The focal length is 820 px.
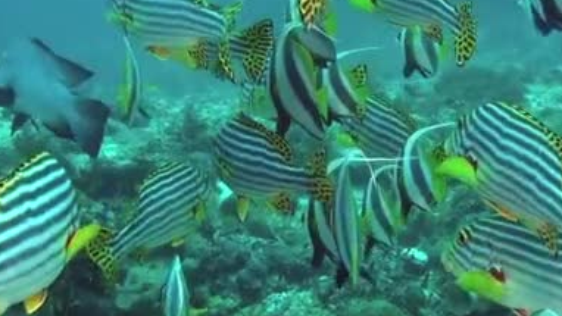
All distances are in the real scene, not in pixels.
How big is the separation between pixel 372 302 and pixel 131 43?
2847 millimetres

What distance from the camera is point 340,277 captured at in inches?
164

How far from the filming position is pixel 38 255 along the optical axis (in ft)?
10.4

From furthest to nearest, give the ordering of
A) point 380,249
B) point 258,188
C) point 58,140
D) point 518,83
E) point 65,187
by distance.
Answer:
point 518,83 > point 58,140 > point 380,249 > point 258,188 > point 65,187

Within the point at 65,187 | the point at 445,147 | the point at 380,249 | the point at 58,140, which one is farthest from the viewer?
the point at 58,140

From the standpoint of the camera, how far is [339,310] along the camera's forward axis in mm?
6721

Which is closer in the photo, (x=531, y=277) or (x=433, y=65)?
(x=531, y=277)

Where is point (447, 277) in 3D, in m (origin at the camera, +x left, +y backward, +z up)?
(-1.47, -7.29, -1.05)

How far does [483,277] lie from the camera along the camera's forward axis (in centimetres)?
329

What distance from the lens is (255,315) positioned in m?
6.94

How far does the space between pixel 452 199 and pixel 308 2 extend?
22.2 feet

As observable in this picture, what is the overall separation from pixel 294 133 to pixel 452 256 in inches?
318

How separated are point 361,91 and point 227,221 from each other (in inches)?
189

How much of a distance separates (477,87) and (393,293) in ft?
32.7

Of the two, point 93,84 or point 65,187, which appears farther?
point 93,84

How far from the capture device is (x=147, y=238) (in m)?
5.06

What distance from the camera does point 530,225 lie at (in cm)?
353

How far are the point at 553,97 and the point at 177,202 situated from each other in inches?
492

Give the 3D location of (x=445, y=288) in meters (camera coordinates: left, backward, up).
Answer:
(-1.36, -6.86, -1.08)

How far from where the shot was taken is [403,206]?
4727mm

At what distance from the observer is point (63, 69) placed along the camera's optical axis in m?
4.26

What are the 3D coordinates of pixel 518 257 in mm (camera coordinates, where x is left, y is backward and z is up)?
(-1066, -3700, -448)

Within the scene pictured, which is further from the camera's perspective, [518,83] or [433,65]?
[518,83]
